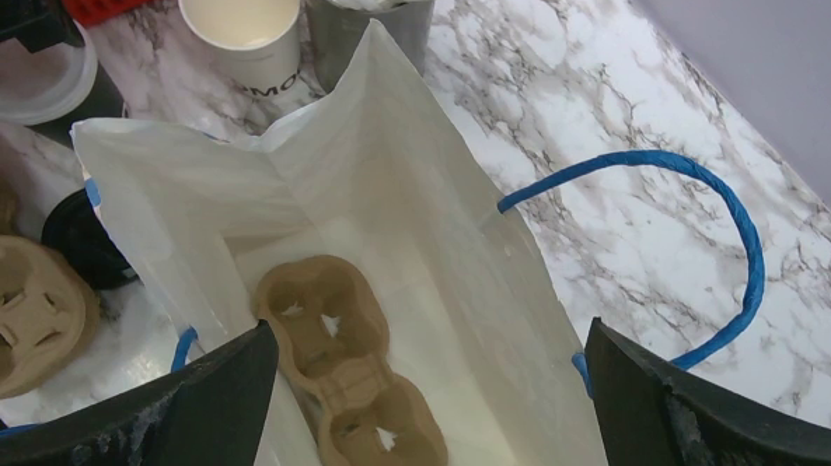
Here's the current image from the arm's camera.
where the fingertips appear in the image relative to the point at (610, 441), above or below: above
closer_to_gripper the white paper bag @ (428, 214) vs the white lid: the white paper bag
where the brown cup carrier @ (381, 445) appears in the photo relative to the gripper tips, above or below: below
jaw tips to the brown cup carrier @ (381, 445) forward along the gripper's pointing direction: 104 mm
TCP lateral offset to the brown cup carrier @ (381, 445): left: 53 mm
